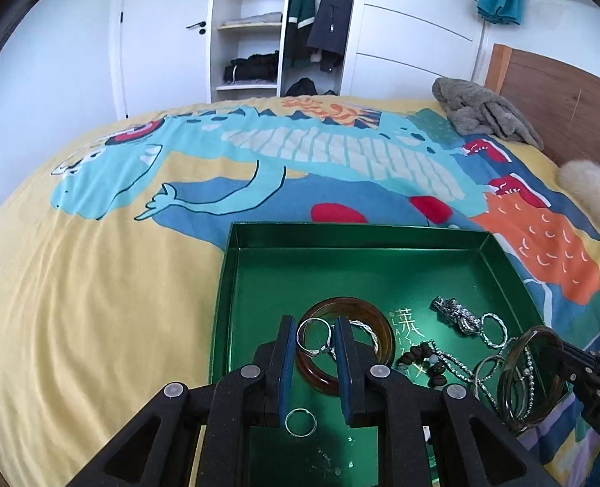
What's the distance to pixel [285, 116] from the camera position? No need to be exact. 58 cm
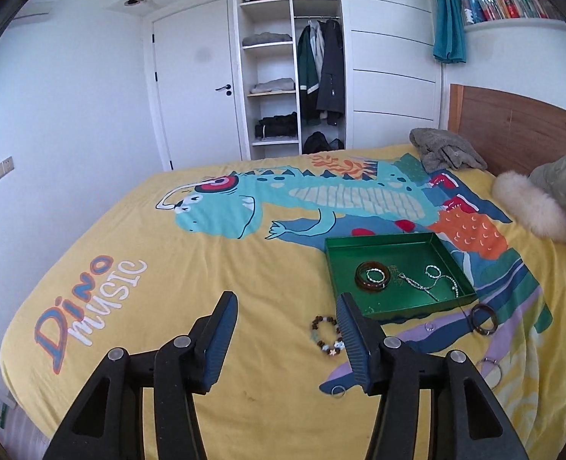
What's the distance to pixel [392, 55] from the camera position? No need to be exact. 112 cm
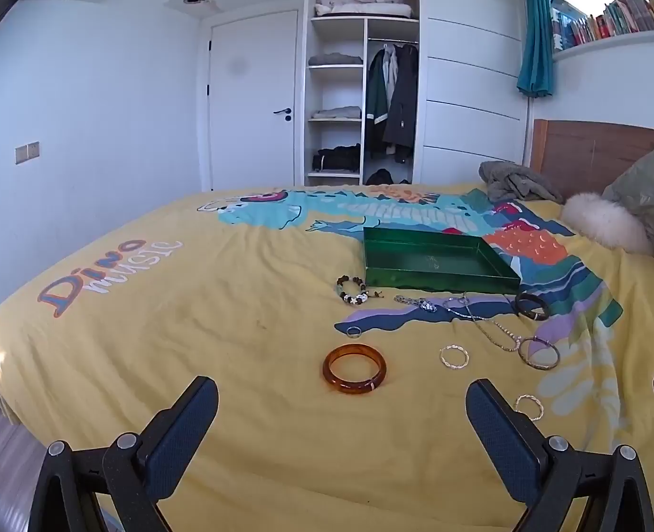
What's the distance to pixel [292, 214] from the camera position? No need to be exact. 88 cm
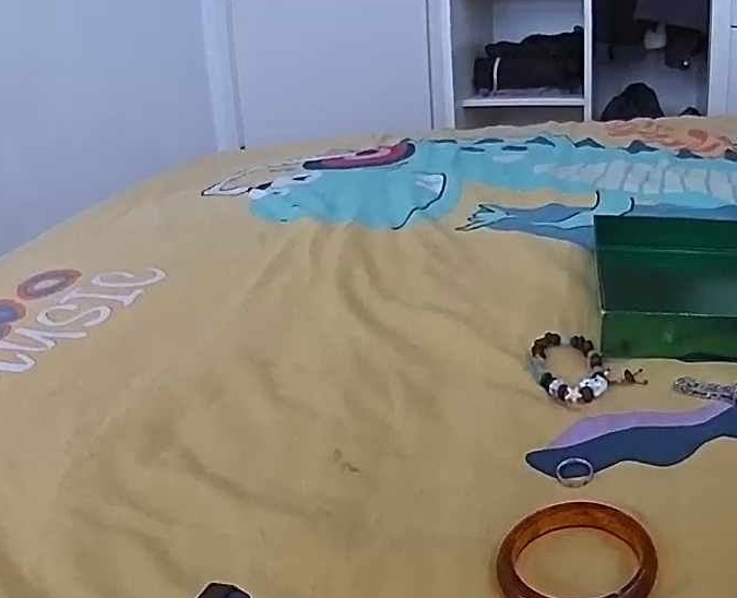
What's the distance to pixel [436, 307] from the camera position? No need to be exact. 55 cm
